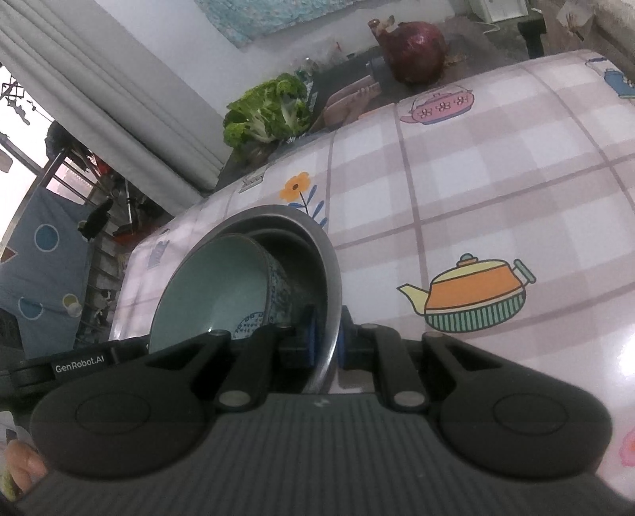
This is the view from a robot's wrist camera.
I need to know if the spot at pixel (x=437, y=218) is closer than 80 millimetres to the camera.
No.
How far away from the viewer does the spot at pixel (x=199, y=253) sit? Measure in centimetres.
The spot at pixel (x=199, y=253) sits about 18.4 centimetres away.
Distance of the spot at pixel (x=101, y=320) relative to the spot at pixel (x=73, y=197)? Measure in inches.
Around 41.0 inches, point to point.
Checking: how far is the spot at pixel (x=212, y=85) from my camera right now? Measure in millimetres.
Around 1441 millimetres.
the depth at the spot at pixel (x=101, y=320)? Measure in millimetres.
It's 1764 millimetres away.
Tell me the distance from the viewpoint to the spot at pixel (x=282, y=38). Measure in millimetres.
It's about 1540 millimetres away.
